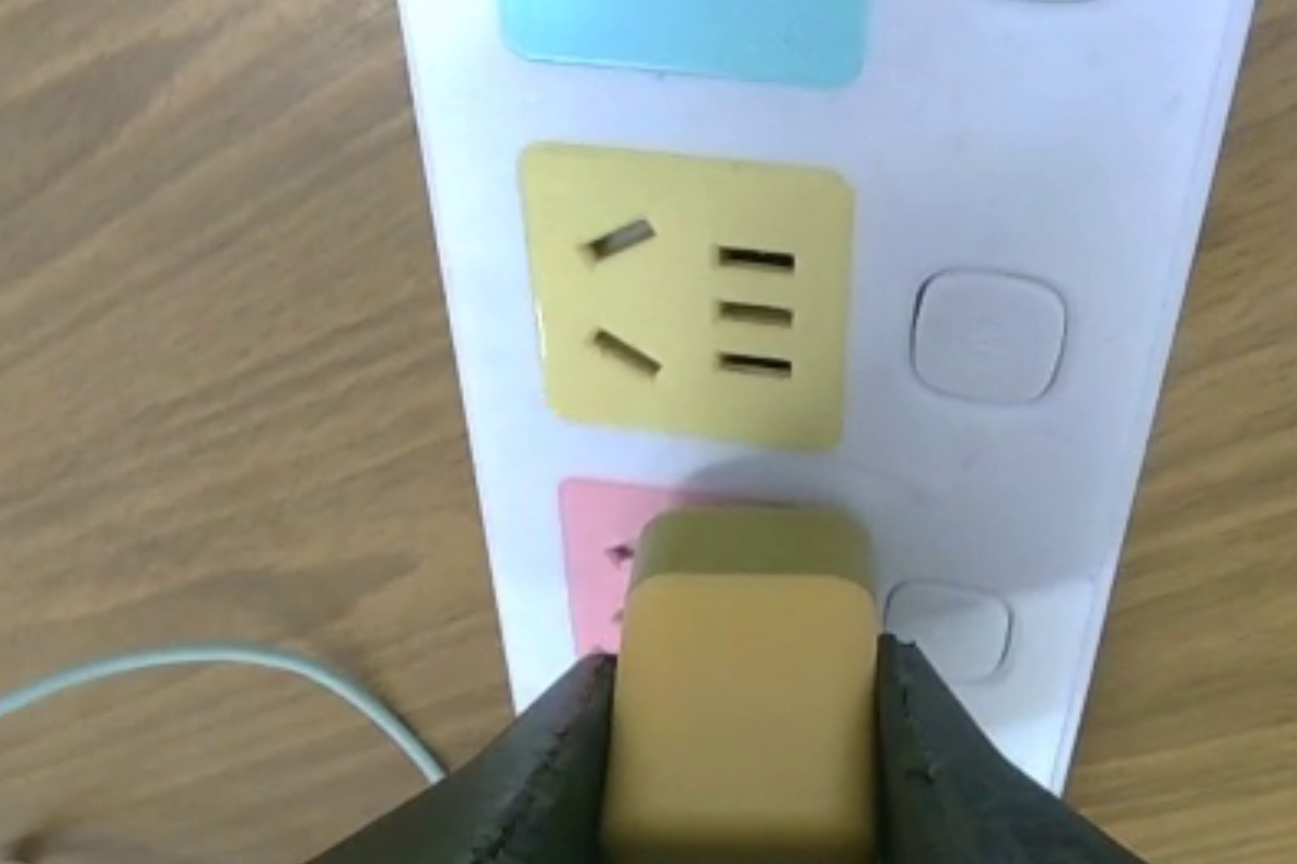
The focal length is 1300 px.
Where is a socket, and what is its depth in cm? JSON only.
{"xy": [684, 274], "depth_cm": 13.0}
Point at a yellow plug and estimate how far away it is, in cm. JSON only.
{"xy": [743, 767], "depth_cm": 12.1}
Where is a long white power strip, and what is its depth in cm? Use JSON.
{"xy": [825, 34], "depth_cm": 11.2}
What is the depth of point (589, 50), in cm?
11.6
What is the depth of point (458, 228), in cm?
13.2
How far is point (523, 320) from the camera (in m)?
0.138
